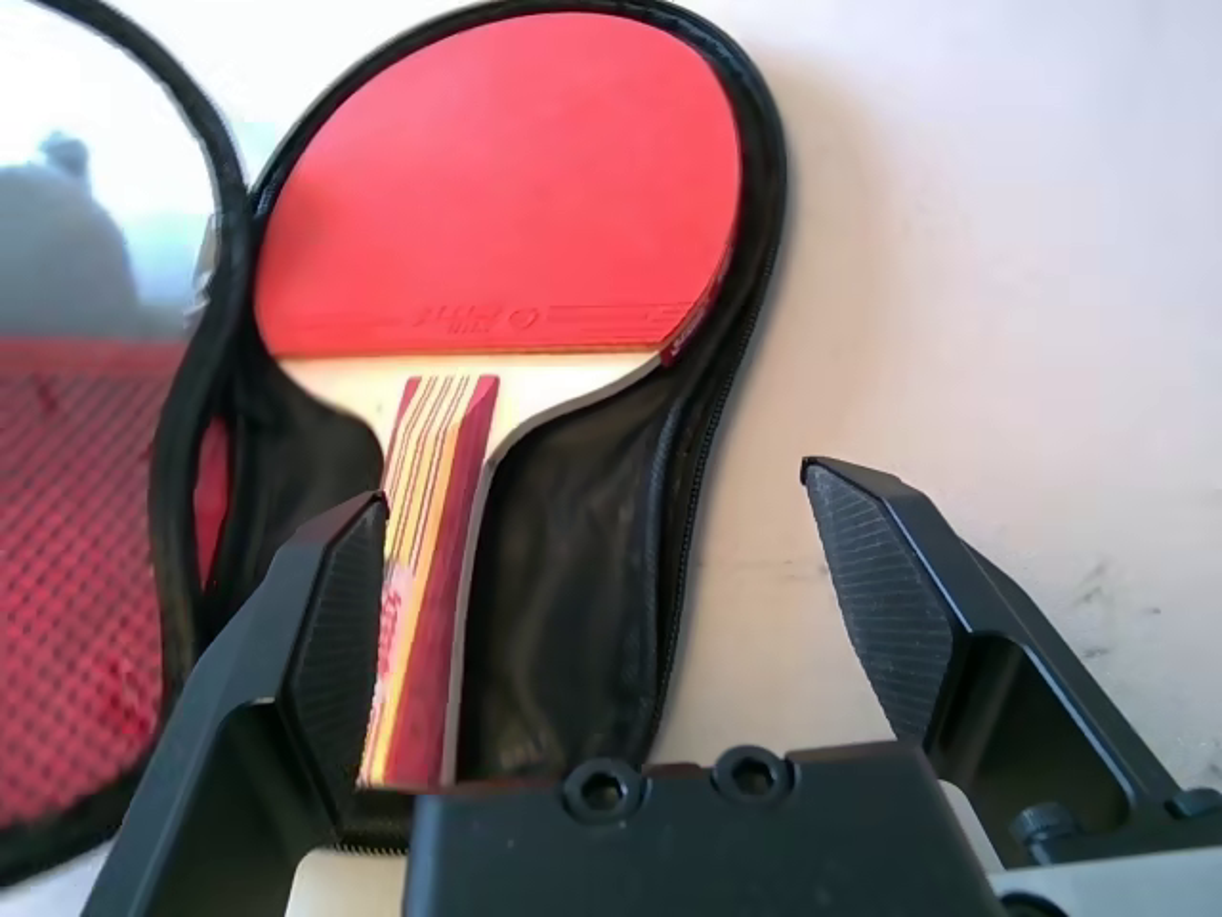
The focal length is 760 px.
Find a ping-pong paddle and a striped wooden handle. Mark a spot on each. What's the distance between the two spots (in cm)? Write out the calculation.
Ping-pong paddle: pixel (499, 239), depth ≈ 21.6 cm
Striped wooden handle: pixel (443, 421), depth ≈ 19.1 cm
Gap in the image plane ≈ 5.4 cm
Depth gap = 21.6 - 19.1 = 2.5 cm
Distance = √(gap in the image plane² + depth gap²) = √(5.4² + 2.5²) = 6.0 cm
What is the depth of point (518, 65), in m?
0.240
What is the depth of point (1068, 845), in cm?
6.6
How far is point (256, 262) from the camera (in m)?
0.232
